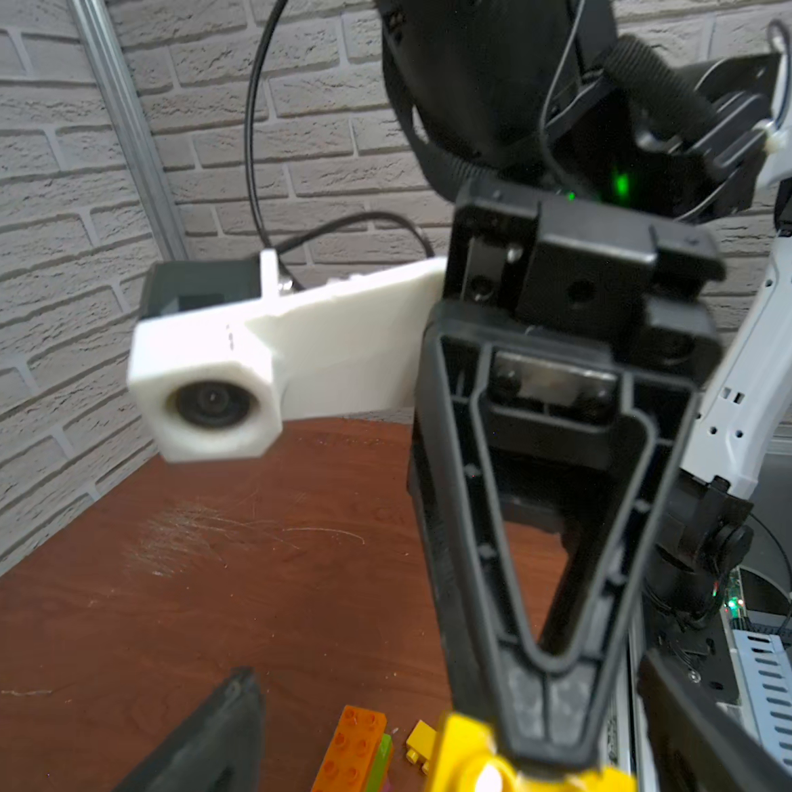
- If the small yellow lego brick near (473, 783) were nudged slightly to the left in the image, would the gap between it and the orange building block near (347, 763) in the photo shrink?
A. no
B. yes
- B
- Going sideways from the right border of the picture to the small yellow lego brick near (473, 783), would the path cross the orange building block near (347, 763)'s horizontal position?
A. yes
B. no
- B
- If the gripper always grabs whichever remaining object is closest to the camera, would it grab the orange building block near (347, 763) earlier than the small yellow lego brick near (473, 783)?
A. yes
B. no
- B
